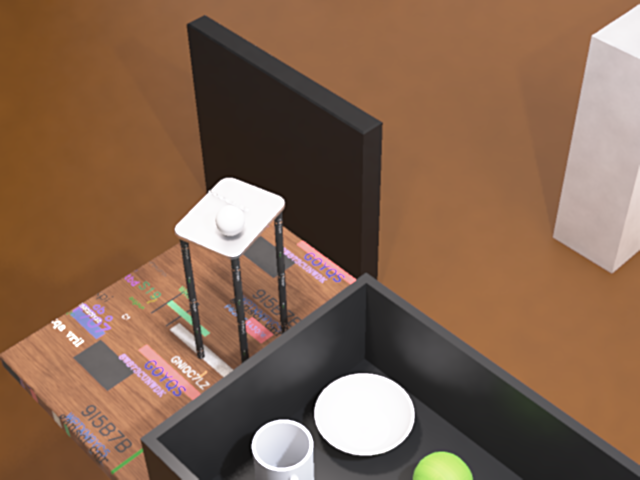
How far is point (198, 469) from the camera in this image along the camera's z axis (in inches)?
55.26

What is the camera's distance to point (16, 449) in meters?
2.315

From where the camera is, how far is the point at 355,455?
57.80 inches

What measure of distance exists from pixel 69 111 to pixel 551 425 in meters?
2.235

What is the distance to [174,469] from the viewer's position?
1260mm

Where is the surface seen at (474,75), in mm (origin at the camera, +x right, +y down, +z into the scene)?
(484, -515, 3295)

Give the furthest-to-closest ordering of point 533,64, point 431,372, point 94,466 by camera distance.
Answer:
point 533,64
point 94,466
point 431,372

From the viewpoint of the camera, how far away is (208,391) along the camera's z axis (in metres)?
1.343

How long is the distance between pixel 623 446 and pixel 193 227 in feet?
4.255

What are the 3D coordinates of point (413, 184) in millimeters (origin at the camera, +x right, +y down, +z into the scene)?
(260, -154, 2929)

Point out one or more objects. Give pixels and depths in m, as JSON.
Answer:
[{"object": "ball", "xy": [230, 220], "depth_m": 1.378}]

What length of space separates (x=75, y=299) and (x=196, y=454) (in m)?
1.339

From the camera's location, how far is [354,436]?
1486 millimetres

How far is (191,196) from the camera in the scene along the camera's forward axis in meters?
2.907

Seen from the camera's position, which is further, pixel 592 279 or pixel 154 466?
pixel 592 279

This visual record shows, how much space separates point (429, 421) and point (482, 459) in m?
0.095

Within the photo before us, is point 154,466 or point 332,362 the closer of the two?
point 154,466

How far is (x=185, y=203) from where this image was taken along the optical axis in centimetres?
288.6
